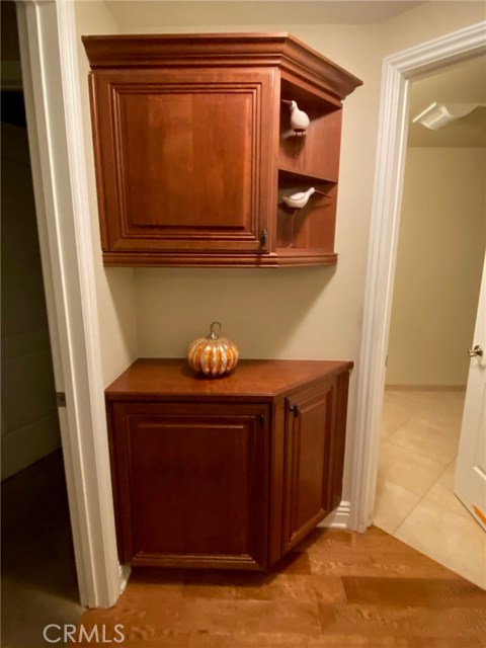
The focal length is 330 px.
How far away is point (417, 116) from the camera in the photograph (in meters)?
2.22

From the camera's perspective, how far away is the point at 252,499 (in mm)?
1363

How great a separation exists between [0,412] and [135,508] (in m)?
1.28

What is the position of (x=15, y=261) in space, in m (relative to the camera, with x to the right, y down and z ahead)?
(-1.39, -0.38, 2.04)

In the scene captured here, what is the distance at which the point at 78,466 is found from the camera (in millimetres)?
1220

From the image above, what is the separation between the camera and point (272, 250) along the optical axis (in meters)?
1.23

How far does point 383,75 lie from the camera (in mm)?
1329

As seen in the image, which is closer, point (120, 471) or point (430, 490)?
point (120, 471)

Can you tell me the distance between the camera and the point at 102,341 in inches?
49.1

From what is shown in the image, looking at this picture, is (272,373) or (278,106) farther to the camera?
(272,373)

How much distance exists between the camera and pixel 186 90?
44.8 inches

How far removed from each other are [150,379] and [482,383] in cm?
172

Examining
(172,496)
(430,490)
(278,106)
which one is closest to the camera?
(278,106)

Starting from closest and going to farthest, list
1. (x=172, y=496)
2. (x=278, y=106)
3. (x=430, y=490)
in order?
1. (x=278, y=106)
2. (x=172, y=496)
3. (x=430, y=490)

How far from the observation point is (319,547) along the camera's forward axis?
5.45 ft

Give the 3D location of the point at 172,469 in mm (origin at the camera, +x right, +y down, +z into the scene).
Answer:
(-279, 577, 1329)

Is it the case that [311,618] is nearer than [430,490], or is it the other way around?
[311,618]

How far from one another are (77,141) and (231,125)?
50 centimetres

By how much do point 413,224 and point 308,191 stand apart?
2298mm

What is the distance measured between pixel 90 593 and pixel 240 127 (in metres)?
1.88

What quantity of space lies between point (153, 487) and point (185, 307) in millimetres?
773

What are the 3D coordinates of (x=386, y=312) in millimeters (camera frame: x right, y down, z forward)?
(651, -53, 1521)

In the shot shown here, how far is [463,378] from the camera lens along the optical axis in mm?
3408
